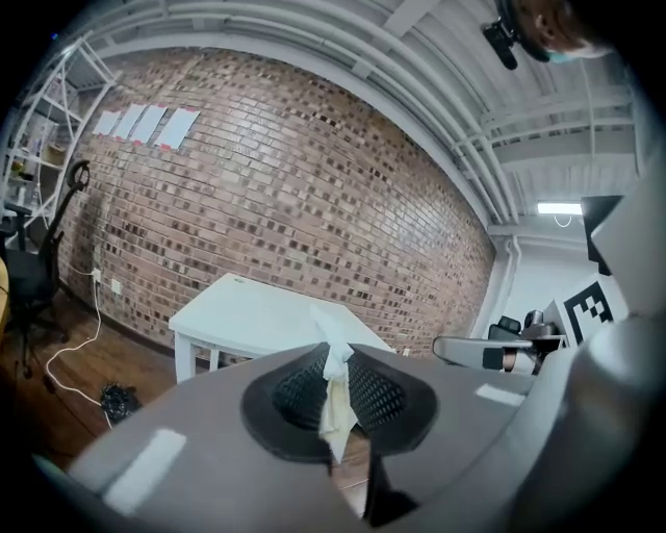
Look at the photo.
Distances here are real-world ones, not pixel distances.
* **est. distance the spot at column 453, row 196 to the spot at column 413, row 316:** 144 cm
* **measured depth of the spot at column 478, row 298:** 208 cm
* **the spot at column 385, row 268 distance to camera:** 122 cm
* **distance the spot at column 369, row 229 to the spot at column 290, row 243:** 58 cm
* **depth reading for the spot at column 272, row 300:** 71 cm
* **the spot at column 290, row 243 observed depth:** 94 cm
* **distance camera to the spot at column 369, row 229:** 112 cm
